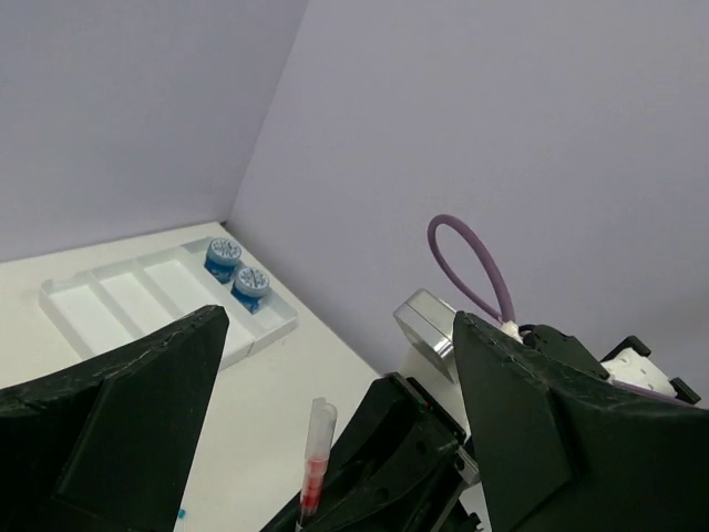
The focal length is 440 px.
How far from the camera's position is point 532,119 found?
2.194 ft

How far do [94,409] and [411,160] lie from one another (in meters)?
0.763

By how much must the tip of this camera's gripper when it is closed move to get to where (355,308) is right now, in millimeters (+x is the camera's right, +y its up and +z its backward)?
(7, -67, -791)

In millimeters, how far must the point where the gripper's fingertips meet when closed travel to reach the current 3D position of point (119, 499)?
81

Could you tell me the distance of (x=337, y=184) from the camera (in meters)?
0.888

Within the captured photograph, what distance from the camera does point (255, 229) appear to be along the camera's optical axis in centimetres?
104.2

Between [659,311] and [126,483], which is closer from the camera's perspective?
[126,483]

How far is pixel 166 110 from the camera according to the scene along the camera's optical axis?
74.0cm

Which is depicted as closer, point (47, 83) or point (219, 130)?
point (47, 83)

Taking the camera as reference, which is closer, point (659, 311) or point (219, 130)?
point (659, 311)

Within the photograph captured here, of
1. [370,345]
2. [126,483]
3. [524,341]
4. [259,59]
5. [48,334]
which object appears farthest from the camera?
[370,345]

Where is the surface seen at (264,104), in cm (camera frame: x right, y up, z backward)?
(-19.0, 34.7, -91.2)

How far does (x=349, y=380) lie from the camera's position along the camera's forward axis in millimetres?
842

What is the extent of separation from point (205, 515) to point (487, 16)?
81.5cm

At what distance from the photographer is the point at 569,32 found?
0.614 metres

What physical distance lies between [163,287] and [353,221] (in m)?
0.386

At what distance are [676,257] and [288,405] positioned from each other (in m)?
0.632

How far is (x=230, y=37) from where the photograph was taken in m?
0.741

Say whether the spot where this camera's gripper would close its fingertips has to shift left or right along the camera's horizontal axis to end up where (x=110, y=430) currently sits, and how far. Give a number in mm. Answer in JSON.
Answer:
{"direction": "left", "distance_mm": 40}

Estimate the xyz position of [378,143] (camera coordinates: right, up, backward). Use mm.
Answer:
(45, 238, -818)

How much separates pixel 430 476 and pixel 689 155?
599mm

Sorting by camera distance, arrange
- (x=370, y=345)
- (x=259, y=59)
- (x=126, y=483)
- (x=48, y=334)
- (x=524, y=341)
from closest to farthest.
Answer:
(x=126, y=483) → (x=524, y=341) → (x=48, y=334) → (x=259, y=59) → (x=370, y=345)

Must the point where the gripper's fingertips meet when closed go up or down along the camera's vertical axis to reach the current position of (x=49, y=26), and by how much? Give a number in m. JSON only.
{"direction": "up", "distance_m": 0.319}

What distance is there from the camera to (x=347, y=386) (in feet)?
2.718

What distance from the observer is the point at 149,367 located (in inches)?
3.82

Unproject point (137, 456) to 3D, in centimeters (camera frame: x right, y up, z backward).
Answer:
(-4.6, -4.0, -9.2)

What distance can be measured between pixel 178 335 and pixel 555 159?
0.681m
